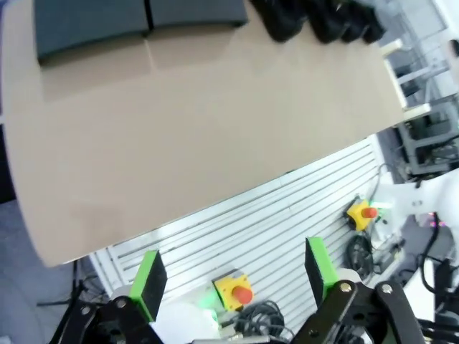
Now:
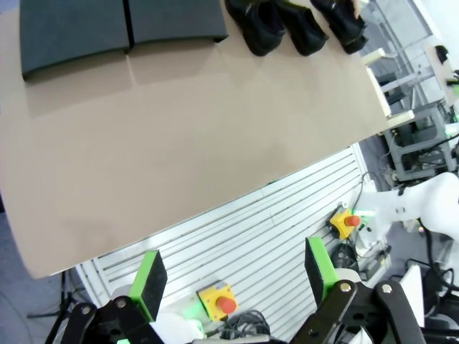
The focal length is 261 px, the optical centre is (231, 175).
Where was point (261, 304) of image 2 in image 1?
[277, 293]
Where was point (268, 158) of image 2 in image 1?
[289, 146]
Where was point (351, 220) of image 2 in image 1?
[368, 212]
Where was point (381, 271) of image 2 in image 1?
[395, 265]
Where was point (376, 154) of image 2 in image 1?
[391, 146]
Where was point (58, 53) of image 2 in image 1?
[74, 36]
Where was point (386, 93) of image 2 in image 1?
[401, 85]
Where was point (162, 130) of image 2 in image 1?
[182, 115]
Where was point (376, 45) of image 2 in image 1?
[394, 36]
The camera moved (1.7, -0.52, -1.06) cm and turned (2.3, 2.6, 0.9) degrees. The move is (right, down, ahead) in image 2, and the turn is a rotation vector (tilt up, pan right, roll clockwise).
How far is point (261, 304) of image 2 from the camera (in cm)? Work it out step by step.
In image 1: (277, 293)
Lens distortion: too large to triangulate
Depth by eye ≈ 68.7 cm
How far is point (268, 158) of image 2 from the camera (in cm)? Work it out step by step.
In image 1: (289, 146)
Lens distortion: small
Corrected for the turn = (289, 146) rotated by (-2.3, -2.6, -0.9) degrees = (276, 156)
Shift in x = 276 - 268 = 8 px, too small to triangulate
Depth by eye ≈ 59.9 cm
